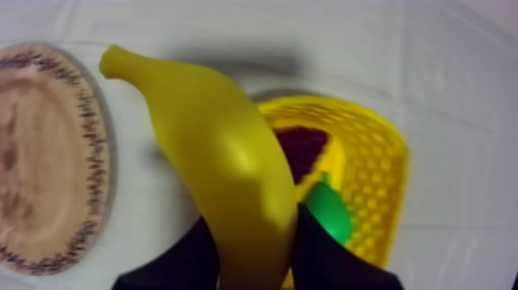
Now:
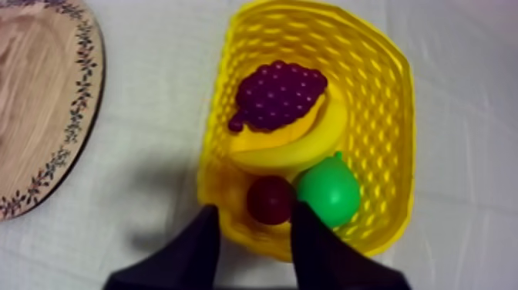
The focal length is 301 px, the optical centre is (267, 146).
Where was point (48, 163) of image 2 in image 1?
[77, 232]
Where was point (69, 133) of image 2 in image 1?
[93, 206]
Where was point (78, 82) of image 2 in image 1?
[89, 158]
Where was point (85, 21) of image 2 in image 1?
[82, 89]
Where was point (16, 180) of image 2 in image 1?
[52, 245]
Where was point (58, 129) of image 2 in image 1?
[81, 201]
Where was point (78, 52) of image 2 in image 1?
[83, 125]
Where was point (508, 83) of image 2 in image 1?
out of view
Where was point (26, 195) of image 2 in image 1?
[65, 257]
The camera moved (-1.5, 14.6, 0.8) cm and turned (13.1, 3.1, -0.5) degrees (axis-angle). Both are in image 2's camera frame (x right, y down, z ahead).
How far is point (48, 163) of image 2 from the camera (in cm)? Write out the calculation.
Same point in image 1: (77, 232)
Lens distortion: too large to triangulate
Depth: about 24.7 cm
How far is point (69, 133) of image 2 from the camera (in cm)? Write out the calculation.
Same point in image 1: (93, 206)
Lens distortion: too large to triangulate
Depth: about 25.8 cm
